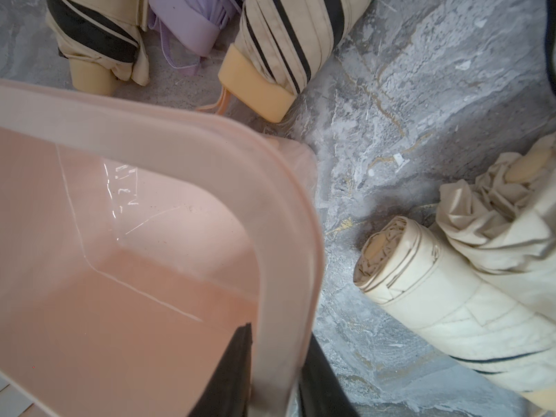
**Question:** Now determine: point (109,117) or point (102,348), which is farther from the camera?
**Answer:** point (102,348)

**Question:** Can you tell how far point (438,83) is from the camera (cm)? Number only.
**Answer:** 14.5

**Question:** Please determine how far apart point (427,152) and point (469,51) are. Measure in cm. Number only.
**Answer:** 5.5

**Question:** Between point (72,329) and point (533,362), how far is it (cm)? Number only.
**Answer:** 34.1

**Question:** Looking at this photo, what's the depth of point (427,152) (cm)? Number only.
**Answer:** 15.9

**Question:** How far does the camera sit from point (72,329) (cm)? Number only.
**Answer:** 19.8

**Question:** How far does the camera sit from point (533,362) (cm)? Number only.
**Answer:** 14.9

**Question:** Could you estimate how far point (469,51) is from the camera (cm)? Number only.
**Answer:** 13.5

